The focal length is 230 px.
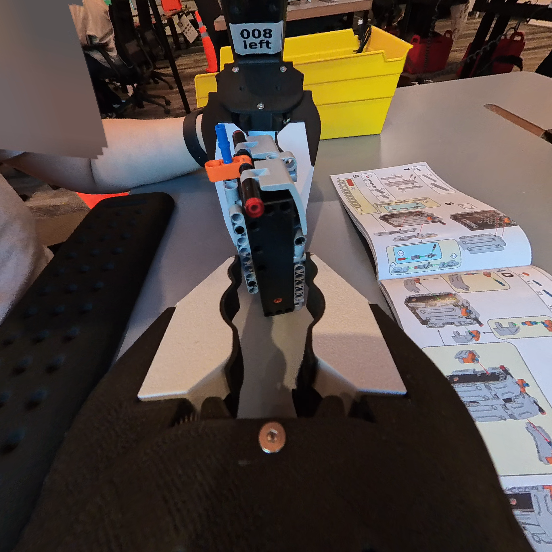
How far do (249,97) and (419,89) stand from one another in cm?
49.7

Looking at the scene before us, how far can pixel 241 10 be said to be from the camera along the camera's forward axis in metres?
0.157

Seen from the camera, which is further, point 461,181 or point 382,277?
point 461,181

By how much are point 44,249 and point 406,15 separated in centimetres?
334.8

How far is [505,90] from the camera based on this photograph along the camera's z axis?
433 millimetres

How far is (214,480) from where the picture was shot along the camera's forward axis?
4.4 cm

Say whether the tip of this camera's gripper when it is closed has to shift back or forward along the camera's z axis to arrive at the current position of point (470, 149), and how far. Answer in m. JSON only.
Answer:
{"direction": "forward", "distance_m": 0.163}

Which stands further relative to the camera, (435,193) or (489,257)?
(435,193)

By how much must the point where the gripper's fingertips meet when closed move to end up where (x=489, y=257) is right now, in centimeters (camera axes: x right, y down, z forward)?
(17.8, -0.2, 3.8)

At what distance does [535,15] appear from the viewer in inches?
55.22

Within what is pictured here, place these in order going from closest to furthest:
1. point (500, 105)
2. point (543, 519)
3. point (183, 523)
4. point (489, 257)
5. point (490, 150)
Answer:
1. point (183, 523)
2. point (543, 519)
3. point (489, 257)
4. point (490, 150)
5. point (500, 105)

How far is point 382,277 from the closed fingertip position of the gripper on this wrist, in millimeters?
101

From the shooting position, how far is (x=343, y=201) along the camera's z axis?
26.5 centimetres

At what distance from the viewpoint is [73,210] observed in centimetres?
167.0

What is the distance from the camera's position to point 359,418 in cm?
6.4

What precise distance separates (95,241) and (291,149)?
21.6cm

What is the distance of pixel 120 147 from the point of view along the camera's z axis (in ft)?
1.010

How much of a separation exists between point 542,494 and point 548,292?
0.130 meters

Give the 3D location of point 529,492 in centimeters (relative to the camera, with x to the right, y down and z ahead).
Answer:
(12.2, 10.4, 11.2)

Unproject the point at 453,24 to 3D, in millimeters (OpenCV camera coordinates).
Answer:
(2066, -2928, 2691)

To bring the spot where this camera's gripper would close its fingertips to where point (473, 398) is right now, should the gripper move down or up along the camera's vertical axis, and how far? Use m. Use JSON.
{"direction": "down", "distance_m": 0.085}

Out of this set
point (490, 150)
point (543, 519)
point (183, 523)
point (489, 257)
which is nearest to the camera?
point (183, 523)

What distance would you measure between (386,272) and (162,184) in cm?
33.1

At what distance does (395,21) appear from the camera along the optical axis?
3.345 m

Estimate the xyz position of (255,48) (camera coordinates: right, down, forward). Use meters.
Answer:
(-0.017, -0.186, 0.190)

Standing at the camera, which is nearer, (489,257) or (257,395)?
(257,395)

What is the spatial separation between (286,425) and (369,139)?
1.398 feet
